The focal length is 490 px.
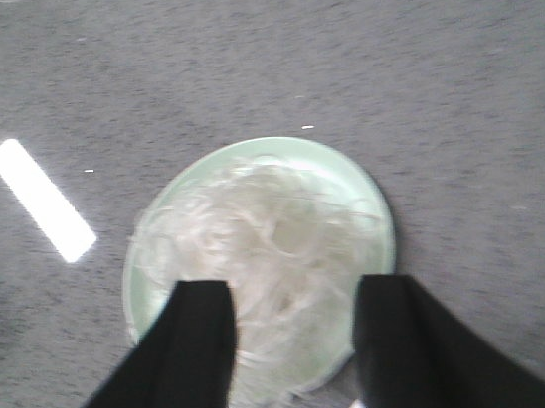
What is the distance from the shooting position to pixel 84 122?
0.455 m

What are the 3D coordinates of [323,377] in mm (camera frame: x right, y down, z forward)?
(29, 99, 284)

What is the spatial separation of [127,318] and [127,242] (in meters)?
0.059

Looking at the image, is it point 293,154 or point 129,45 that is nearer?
point 293,154

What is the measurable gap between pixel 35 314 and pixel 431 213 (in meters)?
0.300

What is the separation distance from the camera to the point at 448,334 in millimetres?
84

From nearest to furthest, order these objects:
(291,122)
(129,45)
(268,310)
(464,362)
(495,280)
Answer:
1. (464,362)
2. (495,280)
3. (268,310)
4. (291,122)
5. (129,45)

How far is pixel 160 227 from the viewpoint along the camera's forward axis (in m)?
0.370

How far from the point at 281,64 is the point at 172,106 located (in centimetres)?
10.4

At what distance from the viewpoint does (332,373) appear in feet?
0.998

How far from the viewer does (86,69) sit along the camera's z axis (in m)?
0.486

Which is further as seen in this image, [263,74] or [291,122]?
[263,74]

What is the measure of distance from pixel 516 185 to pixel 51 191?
1.207ft

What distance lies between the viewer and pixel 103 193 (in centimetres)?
41.3

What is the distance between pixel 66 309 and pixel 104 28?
29.2cm

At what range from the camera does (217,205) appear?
1.229 feet

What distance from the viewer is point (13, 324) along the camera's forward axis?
38.3 cm

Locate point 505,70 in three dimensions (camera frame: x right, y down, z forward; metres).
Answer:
(0.173, -0.099, 0.359)

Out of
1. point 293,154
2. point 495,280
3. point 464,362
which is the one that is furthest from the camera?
point 293,154

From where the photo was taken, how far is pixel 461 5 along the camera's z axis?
39.5 cm

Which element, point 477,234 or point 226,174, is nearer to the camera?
point 477,234

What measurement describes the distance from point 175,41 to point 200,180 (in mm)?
170

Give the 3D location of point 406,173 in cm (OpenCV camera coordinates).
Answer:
(9.4, -2.2, 34.3)
